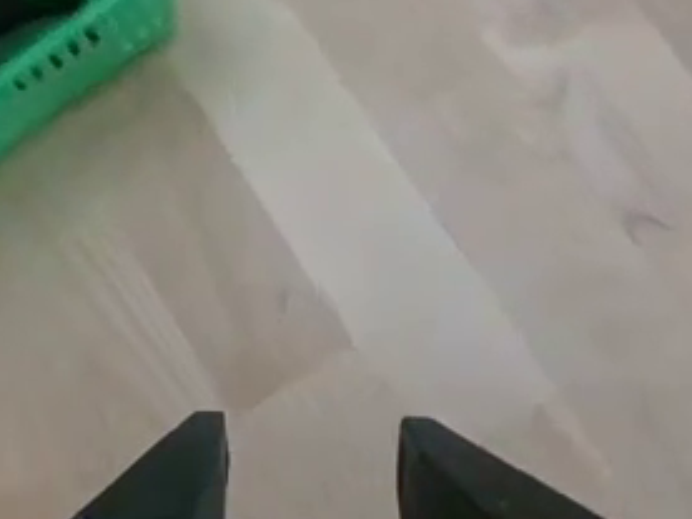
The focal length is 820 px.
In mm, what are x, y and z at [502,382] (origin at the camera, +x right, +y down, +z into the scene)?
(50, 40, 271)

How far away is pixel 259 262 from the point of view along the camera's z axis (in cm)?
28.0

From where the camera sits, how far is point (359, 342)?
0.28 metres

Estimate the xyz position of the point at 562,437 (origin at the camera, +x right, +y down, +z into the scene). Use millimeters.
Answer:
(68, 57, 268)

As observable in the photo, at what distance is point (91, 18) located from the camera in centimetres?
23.5

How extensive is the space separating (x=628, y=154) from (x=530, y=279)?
0.05m

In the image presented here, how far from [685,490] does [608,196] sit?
9.6 cm

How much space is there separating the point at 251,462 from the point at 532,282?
0.11m

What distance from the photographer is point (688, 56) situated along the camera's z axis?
28.5 centimetres

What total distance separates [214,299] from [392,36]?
11.0cm

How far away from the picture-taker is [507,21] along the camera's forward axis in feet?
0.95

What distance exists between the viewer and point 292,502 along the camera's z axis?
268 mm

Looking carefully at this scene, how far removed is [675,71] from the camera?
284mm

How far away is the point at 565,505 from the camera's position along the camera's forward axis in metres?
0.08

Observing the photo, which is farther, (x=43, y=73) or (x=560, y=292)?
(x=560, y=292)

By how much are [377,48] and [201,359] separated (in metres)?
0.12

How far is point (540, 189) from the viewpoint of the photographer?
28.0 cm

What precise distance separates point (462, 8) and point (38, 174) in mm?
161

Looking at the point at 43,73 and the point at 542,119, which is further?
the point at 542,119

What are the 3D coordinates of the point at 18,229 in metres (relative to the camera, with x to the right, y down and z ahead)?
(-0.120, -0.011, 0.285)
